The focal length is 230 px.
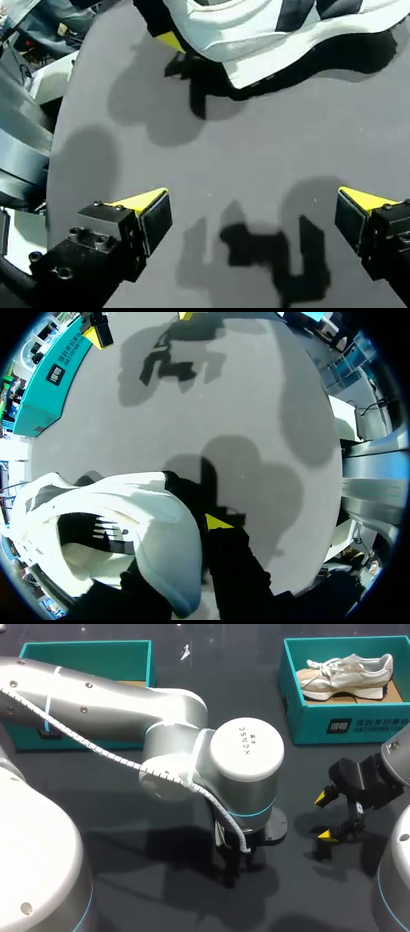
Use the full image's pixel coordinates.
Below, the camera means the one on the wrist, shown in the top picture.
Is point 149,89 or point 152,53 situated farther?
point 152,53

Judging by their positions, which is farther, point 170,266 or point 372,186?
point 170,266

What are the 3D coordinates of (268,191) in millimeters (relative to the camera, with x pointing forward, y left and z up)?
(210, -58, -37)

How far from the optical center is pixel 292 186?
20.5cm

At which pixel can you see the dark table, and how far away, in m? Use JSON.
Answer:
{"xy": [260, 154], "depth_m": 0.223}

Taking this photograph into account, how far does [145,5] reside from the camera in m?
0.18

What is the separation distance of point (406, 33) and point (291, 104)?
8.85 inches

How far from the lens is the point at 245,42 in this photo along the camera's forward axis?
0.597 ft

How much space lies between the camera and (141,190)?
24.8 cm

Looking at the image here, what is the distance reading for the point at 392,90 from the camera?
0.20m

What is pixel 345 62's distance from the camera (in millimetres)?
224

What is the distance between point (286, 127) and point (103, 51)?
33.1 centimetres

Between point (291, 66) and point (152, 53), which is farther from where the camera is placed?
point (152, 53)

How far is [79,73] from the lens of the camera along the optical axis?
35.6 cm

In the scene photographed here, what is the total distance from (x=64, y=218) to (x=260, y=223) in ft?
0.83

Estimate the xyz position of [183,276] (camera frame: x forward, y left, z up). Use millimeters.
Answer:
(207, 26, -121)

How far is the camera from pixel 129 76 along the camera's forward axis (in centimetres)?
31.2

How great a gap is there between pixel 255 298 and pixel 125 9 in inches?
20.08
